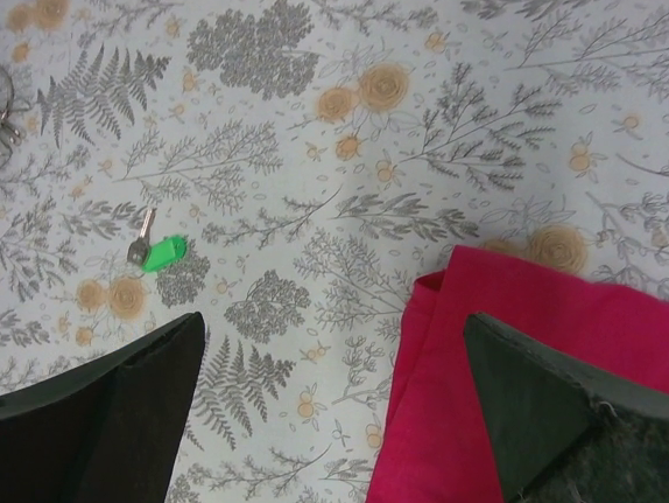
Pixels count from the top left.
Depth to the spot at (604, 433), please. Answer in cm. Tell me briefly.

Depth: 7.1 centimetres.

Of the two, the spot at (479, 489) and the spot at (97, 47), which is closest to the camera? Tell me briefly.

Pretty sure it's the spot at (479, 489).

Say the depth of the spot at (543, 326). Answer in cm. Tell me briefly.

The camera is 29.5 centimetres from the spot at (543, 326).

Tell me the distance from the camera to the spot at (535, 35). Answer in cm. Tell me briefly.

It's about 33.8 centimetres away.

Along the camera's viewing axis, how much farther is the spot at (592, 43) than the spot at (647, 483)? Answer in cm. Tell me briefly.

Around 26.5 centimetres, I think.

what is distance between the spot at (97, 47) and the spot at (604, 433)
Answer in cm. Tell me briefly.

I'd say 52.2 centimetres.

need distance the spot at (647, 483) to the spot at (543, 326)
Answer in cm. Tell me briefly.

They're about 25.2 centimetres apart.

